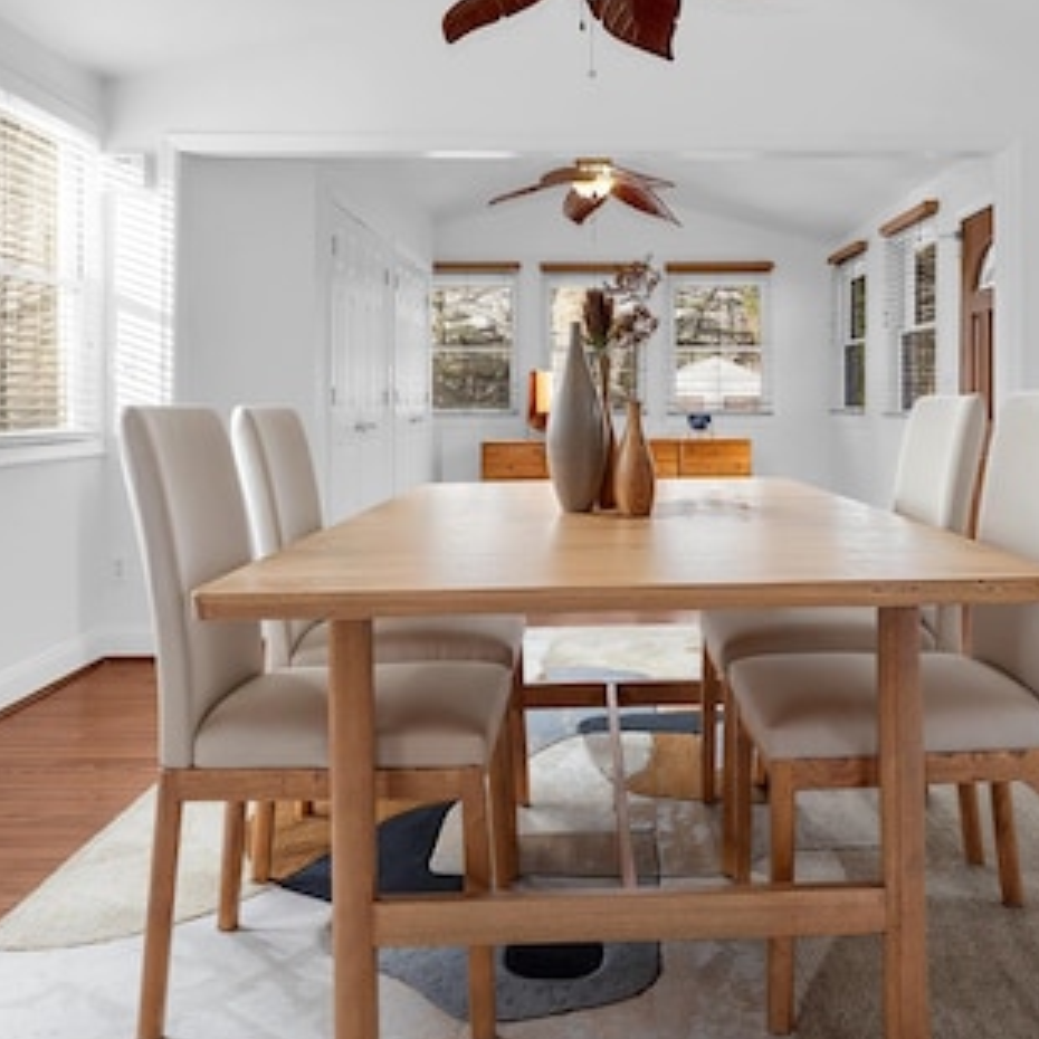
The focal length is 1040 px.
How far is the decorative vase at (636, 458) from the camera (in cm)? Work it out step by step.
Opposite edges: (633, 399), (633, 518)
Real span ≈ 25.7 cm
Span in the image = 518 - 399 = 119 px
Depth = focal length · real span / span in the image = 1040 · 25.7 / 119 = 224.6 cm
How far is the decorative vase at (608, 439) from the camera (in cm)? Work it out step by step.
Opposite edges: (607, 349), (606, 511)
Real span ≈ 37.4 cm
Span in the image = √((607 - 606)² + (511 - 349)²) = 162 px
Depth = focal length · real span / span in the image = 1040 · 37.4 / 162 = 240.1 cm
